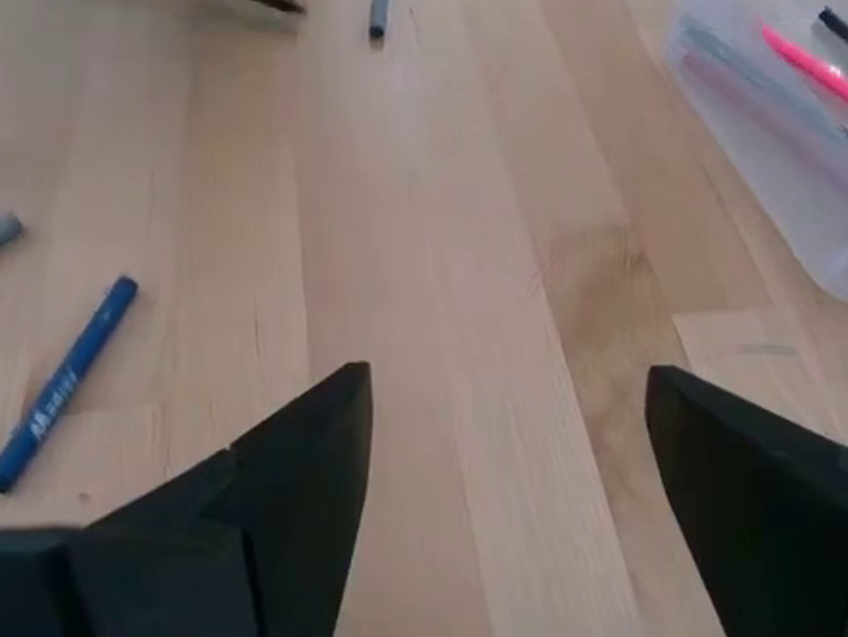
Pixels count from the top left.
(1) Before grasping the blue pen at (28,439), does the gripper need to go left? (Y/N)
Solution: Y.
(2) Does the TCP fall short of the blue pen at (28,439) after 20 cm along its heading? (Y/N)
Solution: N.
